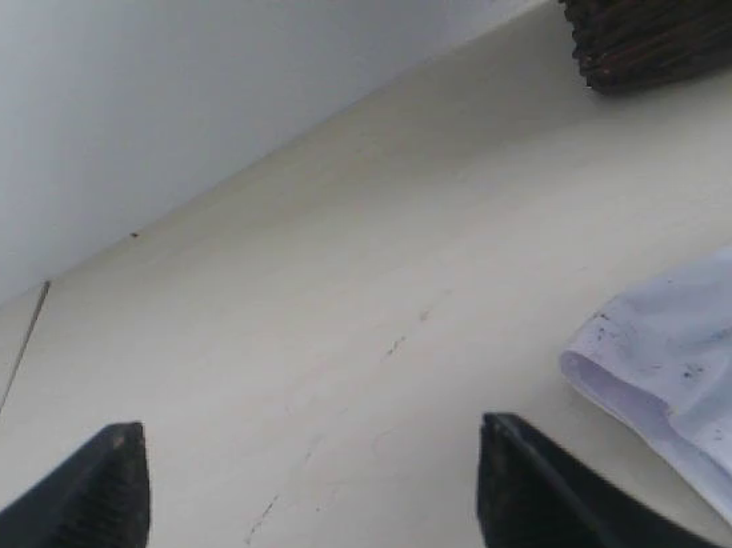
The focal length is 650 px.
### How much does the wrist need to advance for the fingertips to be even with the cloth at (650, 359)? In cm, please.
15.7 centimetres

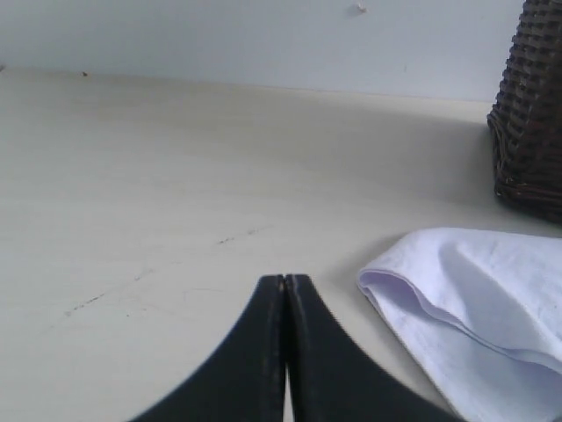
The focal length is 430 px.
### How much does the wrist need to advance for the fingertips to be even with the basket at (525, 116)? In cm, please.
32.5 centimetres

